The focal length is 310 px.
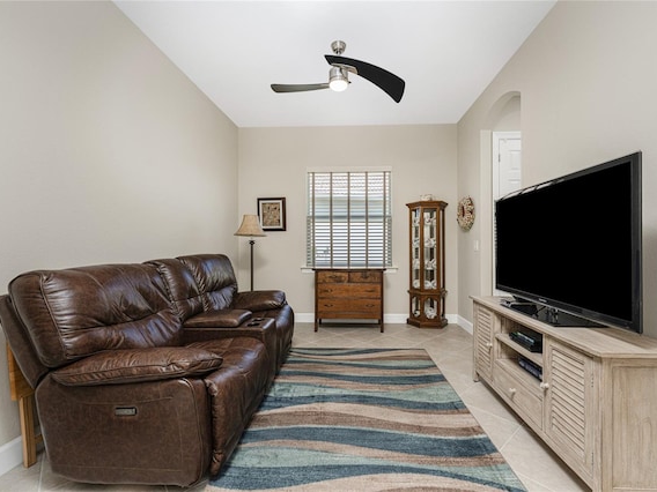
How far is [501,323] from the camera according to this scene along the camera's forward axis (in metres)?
2.12

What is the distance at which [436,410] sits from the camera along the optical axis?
2.06 metres

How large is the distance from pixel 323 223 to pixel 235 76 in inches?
84.9

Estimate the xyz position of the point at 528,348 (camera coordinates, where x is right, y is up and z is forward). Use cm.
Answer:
(121, -62, 177)

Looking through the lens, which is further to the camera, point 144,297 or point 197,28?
point 197,28

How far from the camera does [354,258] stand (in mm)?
4554

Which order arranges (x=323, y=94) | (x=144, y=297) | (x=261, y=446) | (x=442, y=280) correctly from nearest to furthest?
1. (x=261, y=446)
2. (x=144, y=297)
3. (x=323, y=94)
4. (x=442, y=280)

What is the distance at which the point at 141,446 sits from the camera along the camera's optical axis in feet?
4.54

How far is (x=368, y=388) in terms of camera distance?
7.87 ft

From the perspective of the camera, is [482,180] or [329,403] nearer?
[329,403]

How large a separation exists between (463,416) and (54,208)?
2.86 metres

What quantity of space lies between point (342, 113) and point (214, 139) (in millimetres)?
1682

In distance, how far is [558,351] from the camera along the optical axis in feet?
4.77

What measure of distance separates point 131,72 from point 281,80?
4.45ft

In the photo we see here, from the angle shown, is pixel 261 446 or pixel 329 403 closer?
pixel 261 446

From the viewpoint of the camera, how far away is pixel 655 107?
1423 millimetres

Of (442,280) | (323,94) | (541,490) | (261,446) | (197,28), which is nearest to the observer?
(541,490)

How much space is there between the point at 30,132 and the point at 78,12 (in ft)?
3.04

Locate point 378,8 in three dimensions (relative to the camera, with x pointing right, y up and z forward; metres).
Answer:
(0.38, 1.75, 2.23)

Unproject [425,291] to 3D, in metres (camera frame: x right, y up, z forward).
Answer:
(1.34, -0.63, 4.13)

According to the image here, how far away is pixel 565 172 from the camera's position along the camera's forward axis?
2075mm

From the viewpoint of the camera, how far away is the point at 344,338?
3.75 metres

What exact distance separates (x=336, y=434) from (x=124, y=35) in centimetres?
324
